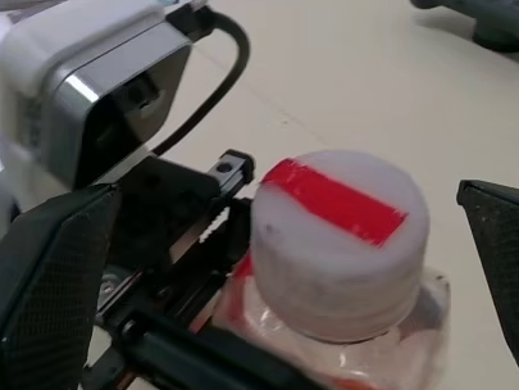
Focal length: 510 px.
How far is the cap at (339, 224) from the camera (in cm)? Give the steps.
Real size ≈ 4.3 cm
Endpoints: (335, 341), (343, 152)
Apparent size = √((343 - 335)² + (341 - 152)²) = 189 px
Depth = focal length × real size / apparent size = 510 × 4.3 / 189 = 11.6 cm
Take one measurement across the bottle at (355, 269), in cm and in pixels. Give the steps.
Real size ≈ 5.2 cm
Endpoints: (317, 380), (391, 166)
Apparent size = √((391 - 317)² + (380 - 166)²) = 226 px
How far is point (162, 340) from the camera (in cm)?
14.1
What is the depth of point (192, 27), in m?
0.163
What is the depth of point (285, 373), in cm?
11.8
